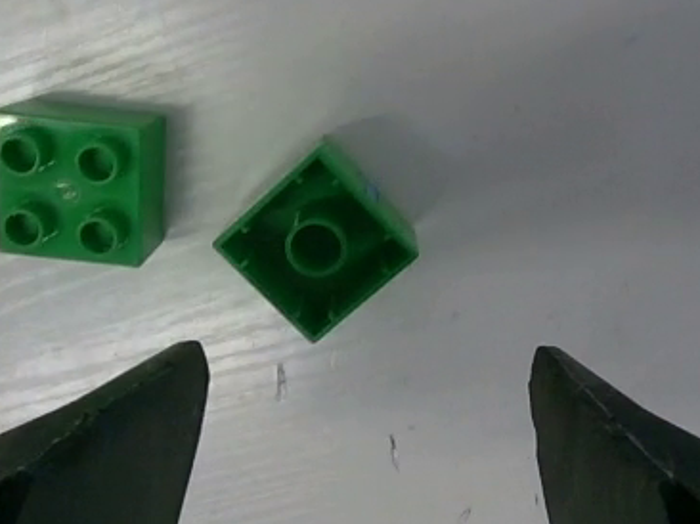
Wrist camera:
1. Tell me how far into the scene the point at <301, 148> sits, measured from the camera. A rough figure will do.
18 centimeters.
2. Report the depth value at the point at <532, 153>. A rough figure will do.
18 centimeters.
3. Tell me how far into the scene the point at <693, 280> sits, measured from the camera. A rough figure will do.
18 centimeters.
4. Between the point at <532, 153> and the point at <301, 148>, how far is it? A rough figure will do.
5 centimeters.
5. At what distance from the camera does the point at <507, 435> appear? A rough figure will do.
20 centimeters.
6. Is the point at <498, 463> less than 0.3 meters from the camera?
Yep.
